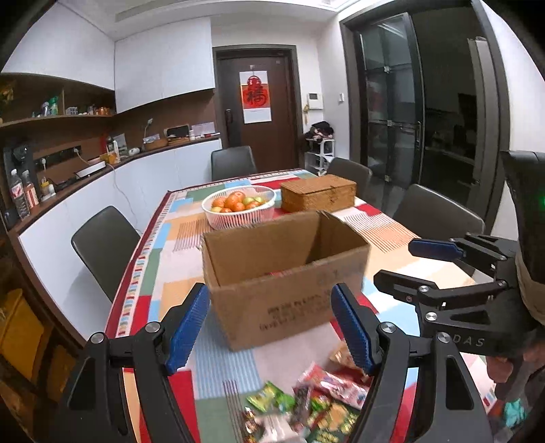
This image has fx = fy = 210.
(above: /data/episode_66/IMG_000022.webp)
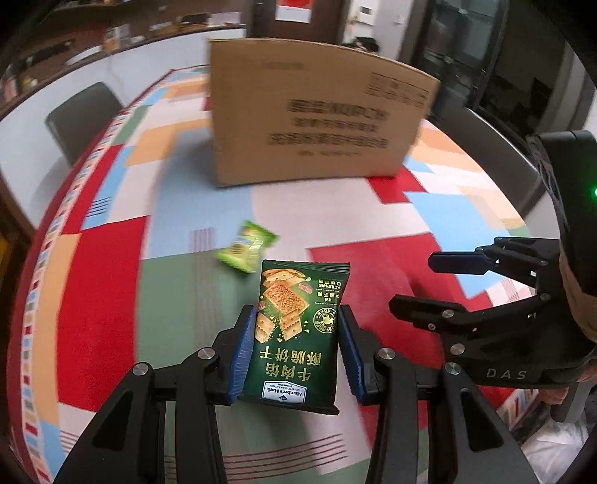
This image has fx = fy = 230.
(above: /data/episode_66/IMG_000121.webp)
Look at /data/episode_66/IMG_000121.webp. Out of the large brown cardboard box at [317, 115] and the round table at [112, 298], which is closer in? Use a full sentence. Measured from the camera, the closer of the large brown cardboard box at [317, 115] and the round table at [112, 298] is the round table.
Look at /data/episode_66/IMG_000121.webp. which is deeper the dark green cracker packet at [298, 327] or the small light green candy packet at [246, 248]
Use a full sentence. Given the dark green cracker packet at [298, 327] and the small light green candy packet at [246, 248], the farther one from the lens is the small light green candy packet.
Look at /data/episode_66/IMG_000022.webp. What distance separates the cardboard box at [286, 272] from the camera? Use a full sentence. The photo places the cardboard box at [286, 272] at a depth of 0.24 meters.
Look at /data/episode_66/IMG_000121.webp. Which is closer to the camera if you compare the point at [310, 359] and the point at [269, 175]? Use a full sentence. Of the point at [310, 359] and the point at [269, 175], the lower depth value goes to the point at [310, 359].
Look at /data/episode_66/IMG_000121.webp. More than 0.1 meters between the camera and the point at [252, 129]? yep
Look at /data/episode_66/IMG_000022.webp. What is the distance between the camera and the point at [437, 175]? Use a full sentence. The estimated depth of the point at [437, 175] from the camera is 1.21 meters.
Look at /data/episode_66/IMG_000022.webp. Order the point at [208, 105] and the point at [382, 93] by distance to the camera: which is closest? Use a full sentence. From the camera's viewpoint, the closer of the point at [208, 105] and the point at [382, 93] is the point at [382, 93].
